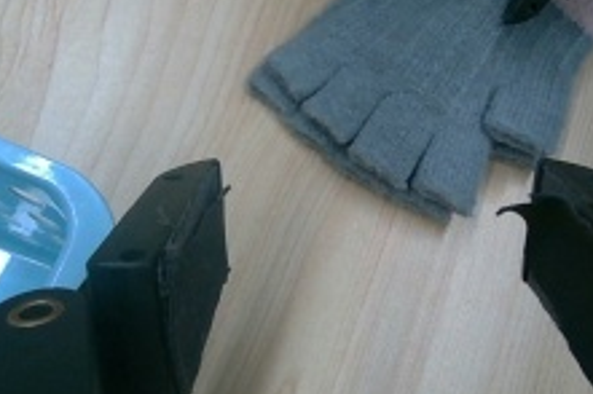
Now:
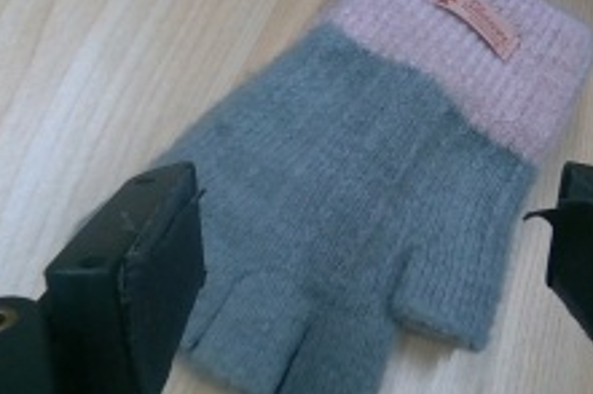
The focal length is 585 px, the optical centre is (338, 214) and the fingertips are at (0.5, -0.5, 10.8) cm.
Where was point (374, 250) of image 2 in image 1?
[478, 85]
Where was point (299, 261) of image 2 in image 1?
[428, 86]
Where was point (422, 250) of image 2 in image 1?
[506, 87]
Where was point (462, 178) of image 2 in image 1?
[538, 39]
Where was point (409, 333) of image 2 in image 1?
[496, 152]
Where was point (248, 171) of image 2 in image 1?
[391, 24]
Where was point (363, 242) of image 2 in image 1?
[473, 77]
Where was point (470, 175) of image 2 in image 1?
[544, 38]
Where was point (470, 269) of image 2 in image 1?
[542, 102]
